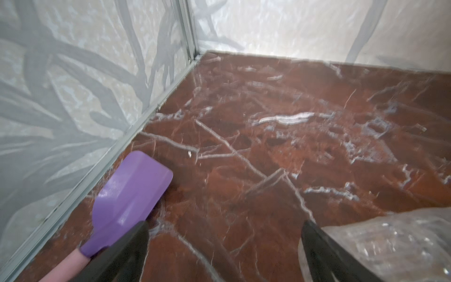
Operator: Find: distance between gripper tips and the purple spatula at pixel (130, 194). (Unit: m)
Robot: 0.127 m from the fingertips.
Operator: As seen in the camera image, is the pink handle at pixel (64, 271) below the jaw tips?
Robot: Yes.
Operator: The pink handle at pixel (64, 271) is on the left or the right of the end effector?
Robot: I'd say left.
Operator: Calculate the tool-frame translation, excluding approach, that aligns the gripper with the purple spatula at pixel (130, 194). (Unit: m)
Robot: Go 0.100 m left and 0.038 m down.
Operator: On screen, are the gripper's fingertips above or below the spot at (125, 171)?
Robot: In the photo, the gripper's fingertips are below the spot at (125, 171).
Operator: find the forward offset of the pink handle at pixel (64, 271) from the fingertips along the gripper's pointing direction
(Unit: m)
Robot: 0.015 m more.
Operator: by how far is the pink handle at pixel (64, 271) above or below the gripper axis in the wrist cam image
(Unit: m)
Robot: A correction of 0.069 m down.
